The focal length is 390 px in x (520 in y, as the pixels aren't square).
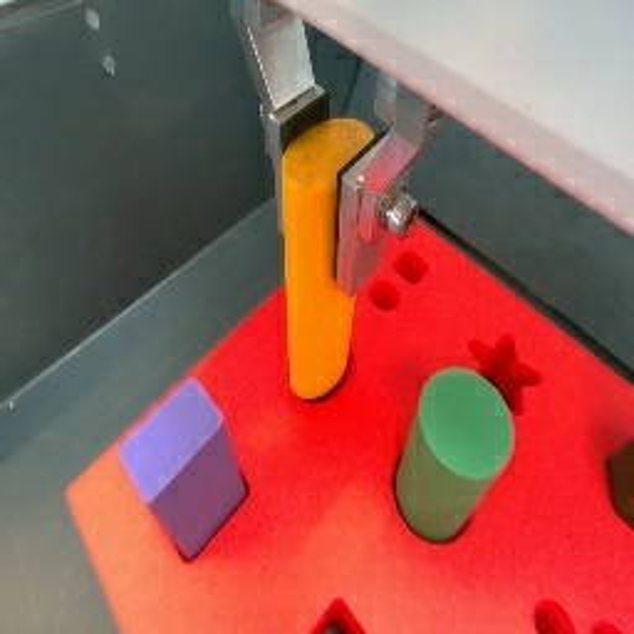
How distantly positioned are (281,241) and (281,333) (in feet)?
0.390

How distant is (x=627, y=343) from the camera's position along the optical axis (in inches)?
9.95

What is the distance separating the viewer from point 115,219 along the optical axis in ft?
0.882

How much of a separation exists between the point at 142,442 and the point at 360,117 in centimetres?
31.0

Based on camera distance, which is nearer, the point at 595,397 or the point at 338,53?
the point at 595,397

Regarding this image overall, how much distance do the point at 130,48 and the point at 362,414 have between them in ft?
0.735

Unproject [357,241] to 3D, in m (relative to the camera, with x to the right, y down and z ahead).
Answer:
(0.016, -0.019, 0.128)

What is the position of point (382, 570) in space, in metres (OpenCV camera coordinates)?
(0.030, 0.079, 0.159)

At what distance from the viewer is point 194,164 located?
0.296 m

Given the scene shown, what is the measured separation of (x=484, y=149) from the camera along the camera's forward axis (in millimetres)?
304

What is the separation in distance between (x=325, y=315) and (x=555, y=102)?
103 millimetres

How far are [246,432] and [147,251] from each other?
0.159m

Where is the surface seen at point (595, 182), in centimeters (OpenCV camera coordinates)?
(4.7, -1.7, 6.3)

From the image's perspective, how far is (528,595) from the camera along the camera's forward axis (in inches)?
6.03

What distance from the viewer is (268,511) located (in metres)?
0.171

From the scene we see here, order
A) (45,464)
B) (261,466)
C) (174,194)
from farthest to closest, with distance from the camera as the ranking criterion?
(174,194)
(45,464)
(261,466)

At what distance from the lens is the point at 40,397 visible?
256mm

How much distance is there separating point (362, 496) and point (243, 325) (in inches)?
3.77

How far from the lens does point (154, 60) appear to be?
0.256m

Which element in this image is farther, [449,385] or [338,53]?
[338,53]

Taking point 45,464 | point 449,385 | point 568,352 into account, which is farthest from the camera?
point 45,464

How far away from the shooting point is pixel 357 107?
0.367m

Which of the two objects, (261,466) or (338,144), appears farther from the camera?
(261,466)
